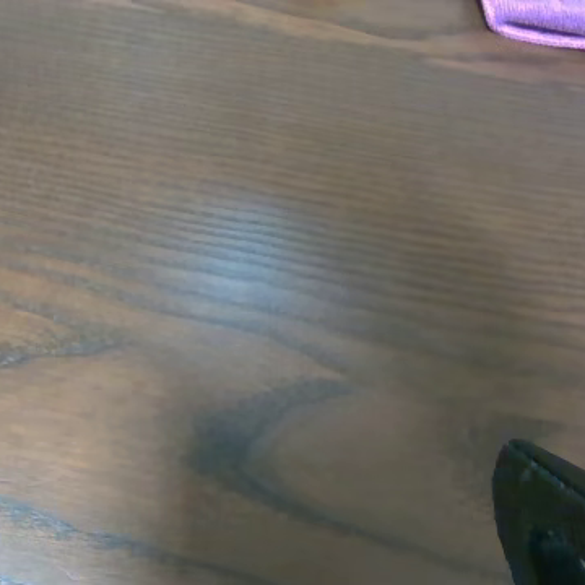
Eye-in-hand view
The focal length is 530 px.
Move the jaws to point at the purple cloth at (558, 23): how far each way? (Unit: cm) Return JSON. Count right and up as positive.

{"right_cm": 17.1, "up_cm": 8.5}

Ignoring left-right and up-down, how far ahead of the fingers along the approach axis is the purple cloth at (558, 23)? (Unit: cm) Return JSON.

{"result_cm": 23.9}

